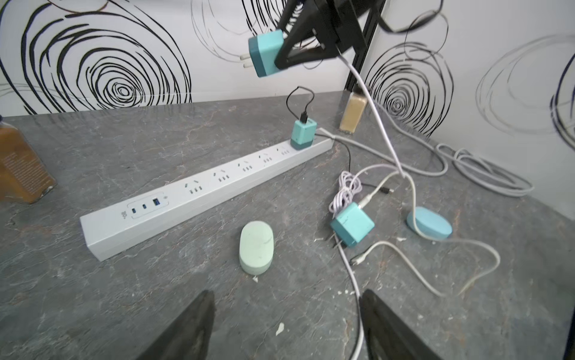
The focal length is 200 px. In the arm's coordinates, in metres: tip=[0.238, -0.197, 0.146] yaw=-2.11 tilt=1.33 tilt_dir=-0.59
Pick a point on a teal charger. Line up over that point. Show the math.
Teal charger: pixel (266, 57)
Spot straight below the gripper: below the image
Error right in the image ≈ -0.032 m
Error up in the image ≈ 0.260 m
Image right, in the arm's axes = (cos(yaw), sin(yaw)) = (cos(-2.11), sin(-2.11)) = (-0.513, -0.858)
Image up, in the arm's axes = (-sin(yaw), cos(yaw)) = (0.858, -0.513)
Move = error right * image right + error up * image up = -0.032 * (-0.513, -0.858) + 0.260 * (0.858, -0.513) = (0.239, -0.106) m
New position = tip + move = (0.238, -0.197) + (0.239, -0.106) = (0.477, -0.303) m
Length of the move = sqrt(0.239^2 + (-0.106)^2) = 0.261 m
Lined up to begin with (within 0.02 m)? 0.261 >= 0.02, so no
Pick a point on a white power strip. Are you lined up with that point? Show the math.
White power strip: pixel (198, 200)
Spot straight below the gripper: below the image
Error right in the image ≈ -0.096 m
Error up in the image ≈ 0.149 m
Image right, in the arm's axes = (cos(yaw), sin(yaw)) = (cos(-2.11), sin(-2.11)) = (-0.513, -0.858)
Image up, in the arm's axes = (-sin(yaw), cos(yaw)) = (0.858, -0.513)
Move = error right * image right + error up * image up = -0.096 * (-0.513, -0.858) + 0.149 * (0.858, -0.513) = (0.177, 0.006) m
New position = tip + move = (0.238, -0.197) + (0.177, 0.006) = (0.415, -0.191) m
Length of the move = sqrt(0.177^2 + 0.006^2) = 0.177 m
Lined up (within 0.02 m)? 0.177 >= 0.02, so no
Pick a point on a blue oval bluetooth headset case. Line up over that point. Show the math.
Blue oval bluetooth headset case: pixel (429, 223)
Spot straight below the gripper: below the image
Error right in the image ≈ 0.247 m
Error up in the image ≈ 0.156 m
Image right, in the arm's axes = (cos(yaw), sin(yaw)) = (cos(-2.11), sin(-2.11)) = (-0.513, -0.858)
Image up, in the arm's axes = (-sin(yaw), cos(yaw)) = (0.858, -0.513)
Move = error right * image right + error up * image up = 0.247 * (-0.513, -0.858) + 0.156 * (0.858, -0.513) = (0.007, -0.292) m
New position = tip + move = (0.238, -0.197) + (0.007, -0.292) = (0.245, -0.489) m
Length of the move = sqrt(0.007^2 + (-0.292)^2) = 0.292 m
Lined up to begin with (within 0.02 m)? 0.292 >= 0.02, so no
